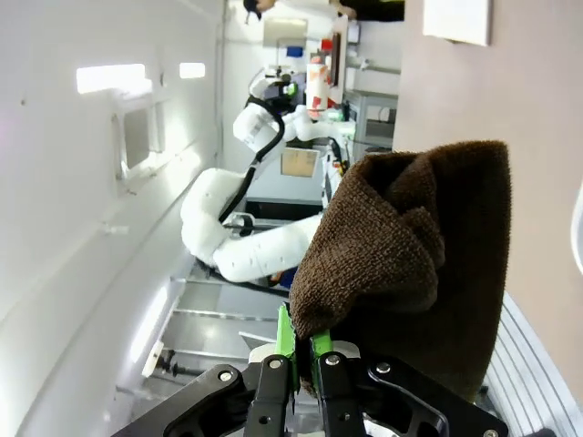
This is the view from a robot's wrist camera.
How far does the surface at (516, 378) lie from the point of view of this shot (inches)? 19.0
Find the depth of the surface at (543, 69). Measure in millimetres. 298
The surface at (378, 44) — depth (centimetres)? 390.0
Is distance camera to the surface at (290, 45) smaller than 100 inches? No
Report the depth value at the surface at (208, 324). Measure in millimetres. 3590
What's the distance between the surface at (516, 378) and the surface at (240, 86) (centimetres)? 604.3
